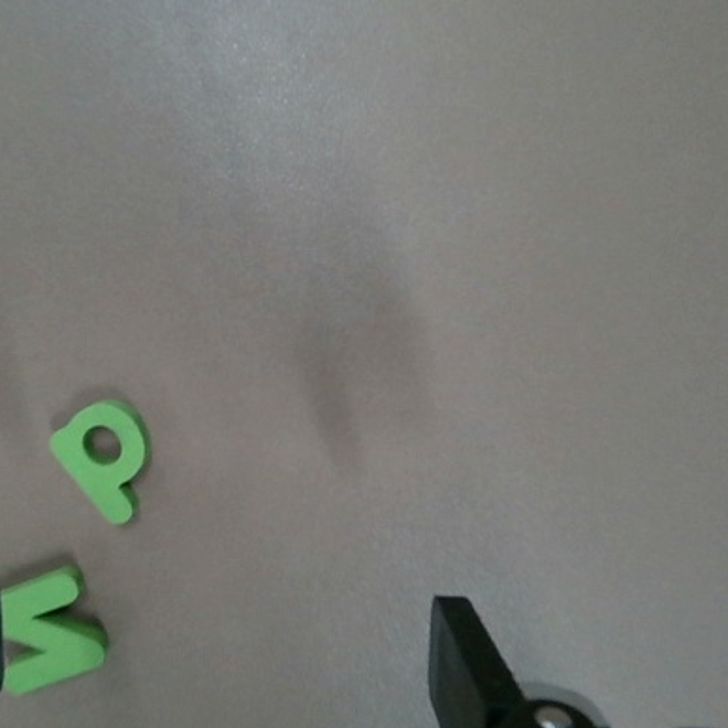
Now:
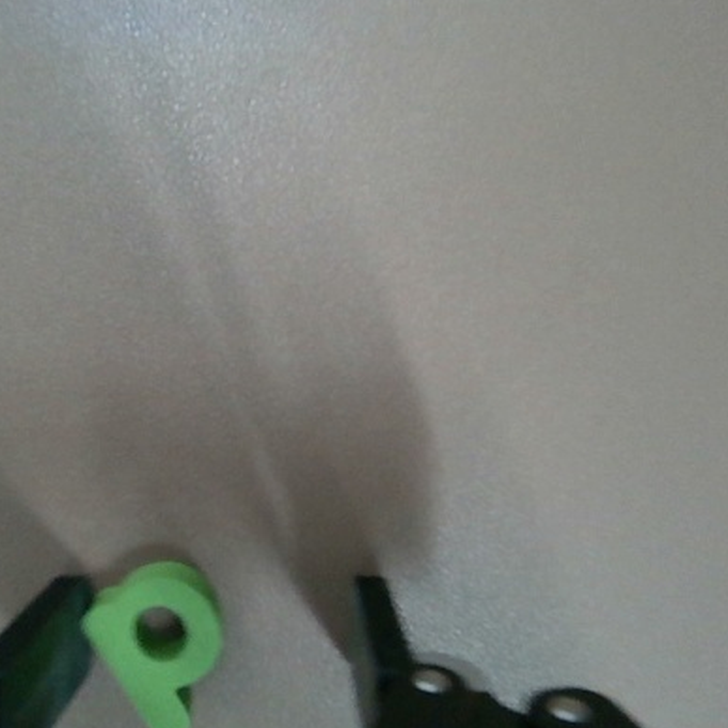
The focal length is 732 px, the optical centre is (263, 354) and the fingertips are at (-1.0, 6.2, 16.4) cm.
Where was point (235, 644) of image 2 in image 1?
[166, 456]
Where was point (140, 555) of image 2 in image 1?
[86, 396]
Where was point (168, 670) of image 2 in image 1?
[111, 471]
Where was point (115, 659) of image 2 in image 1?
[73, 467]
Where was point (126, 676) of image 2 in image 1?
[83, 479]
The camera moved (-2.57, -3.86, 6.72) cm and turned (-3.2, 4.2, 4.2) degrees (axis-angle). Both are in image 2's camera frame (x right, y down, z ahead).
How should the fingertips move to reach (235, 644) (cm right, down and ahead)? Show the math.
In image 1: (166, 456)
Lens distortion: small
Without the rotation = (166, 456) rotated by (3.2, -4.2, -4.2) degrees = (118, 424)
Parallax in y = 424 - 644 = -220 px
Pixels from centre = 424 - 354 = 70 px
Depth = (focal length · move down - pixels from centre · move ahead) / parallax = (732 · (-3.86) - 70 · 6.72) / (-220) = (-2825.52 - 470.4) / (-220) = -3295.92 / (-220) = 15.0 cm
Right of the camera = (x - centre x) · depth / focal length = (235 - 263) · 15.0 / 732 = -0.6 cm
Down from the camera = (y - centre y) · depth / focal length = (644 - 354) · 15.0 / 732 = 5.9 cm
Offset = (right, down, depth) - fingertips = (-0.6, 5.9, 15.0) - (-1.0, 6.2, 16.4) = (0.4, -0.3, -1.4) cm
Would the fingertips close on that exact spot? yes
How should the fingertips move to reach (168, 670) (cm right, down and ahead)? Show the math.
In image 1: (111, 471)
Lens distortion: small
Without the rotation = (111, 471) rotated by (3.2, -4.2, -4.2) degrees = (63, 444)
Parallax in y = 444 - 670 = -226 px
Pixels from centre = 444 - 354 = 90 px
Depth = (focal length · move down - pixels from centre · move ahead) / parallax = (732 · (-3.86) - 90 · 6.72) / (-226) = (-2825.52 - 604.8) / (-226) = -3430.32 / (-226) = 15.2 cm
Right of the camera = (x - centre x) · depth / focal length = (168 - 263) · 15.2 / 732 = -2.0 cm
Down from the camera = (y - centre y) · depth / focal length = (670 - 354) · 15.2 / 732 = 6.6 cm
Offset = (right, down, depth) - fingertips = (-2.0, 6.6, 15.2) - (-1.0, 6.2, 16.4) = (-1.0, 0.4, -1.2) cm
Would the fingertips close on that exact spot? yes
